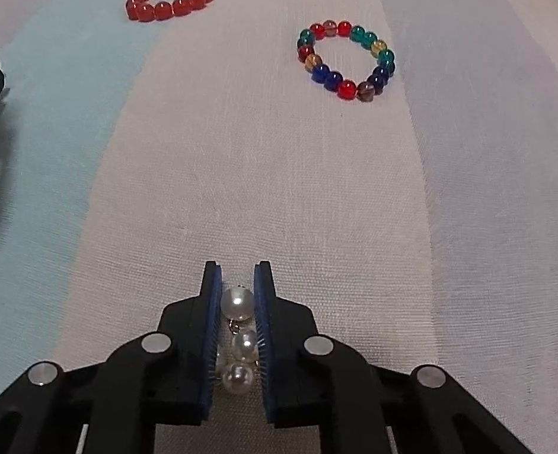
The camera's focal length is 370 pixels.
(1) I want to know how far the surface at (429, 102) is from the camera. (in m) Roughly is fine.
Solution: 0.18 m.
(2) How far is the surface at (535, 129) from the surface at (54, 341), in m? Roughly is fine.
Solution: 0.27 m.
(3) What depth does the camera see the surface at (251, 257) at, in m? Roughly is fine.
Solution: 0.14 m.
